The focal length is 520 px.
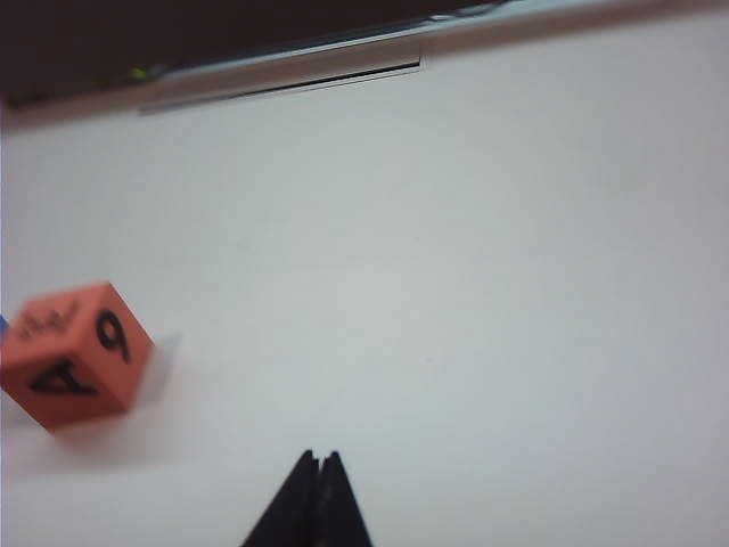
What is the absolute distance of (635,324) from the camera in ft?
0.799

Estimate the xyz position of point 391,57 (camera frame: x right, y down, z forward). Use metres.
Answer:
(0.025, -0.260, 0.631)

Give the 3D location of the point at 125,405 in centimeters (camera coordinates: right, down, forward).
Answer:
(-13.0, 7.1, 27.7)

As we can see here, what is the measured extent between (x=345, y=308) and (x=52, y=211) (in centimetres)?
36.5

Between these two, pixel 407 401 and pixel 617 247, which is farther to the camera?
pixel 617 247

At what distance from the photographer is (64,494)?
24.8 centimetres

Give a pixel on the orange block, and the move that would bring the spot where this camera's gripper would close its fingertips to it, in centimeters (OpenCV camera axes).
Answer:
[76, 353], offset (-13.2, 0.2, 15.4)

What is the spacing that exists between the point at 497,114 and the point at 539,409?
0.995 ft

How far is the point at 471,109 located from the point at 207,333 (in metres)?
0.307

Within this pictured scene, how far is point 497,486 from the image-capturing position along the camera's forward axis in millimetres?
199

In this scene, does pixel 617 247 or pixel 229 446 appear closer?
pixel 229 446

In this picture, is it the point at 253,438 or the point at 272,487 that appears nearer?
the point at 272,487

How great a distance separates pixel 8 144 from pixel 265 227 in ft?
1.778

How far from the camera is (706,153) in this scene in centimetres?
33.8

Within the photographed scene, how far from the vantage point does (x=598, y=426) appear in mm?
208

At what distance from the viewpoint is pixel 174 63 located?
2.425 ft

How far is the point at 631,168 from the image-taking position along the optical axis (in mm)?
344

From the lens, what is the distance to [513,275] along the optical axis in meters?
0.289
